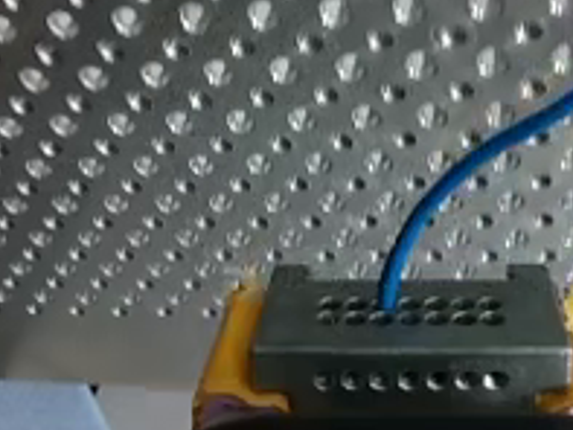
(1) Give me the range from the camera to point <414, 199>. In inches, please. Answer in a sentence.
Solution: Along the camera's viewing axis, point <414, 199> is 11.2 in out.
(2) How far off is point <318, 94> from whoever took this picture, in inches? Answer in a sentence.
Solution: The picture puts point <318, 94> at a depth of 10.1 in.
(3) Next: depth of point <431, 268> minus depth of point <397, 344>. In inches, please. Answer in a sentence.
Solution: The depth of point <431, 268> exceeds that of point <397, 344> by 8.0 in.
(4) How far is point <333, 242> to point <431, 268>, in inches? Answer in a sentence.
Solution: The vector from point <333, 242> to point <431, 268> has a length of 1.5 in.
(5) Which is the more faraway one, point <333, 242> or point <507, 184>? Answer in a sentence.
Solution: Between point <333, 242> and point <507, 184>, the one lying at greater depth is point <333, 242>.
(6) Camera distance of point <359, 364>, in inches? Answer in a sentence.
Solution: The camera depth at point <359, 364> is 4.4 in.
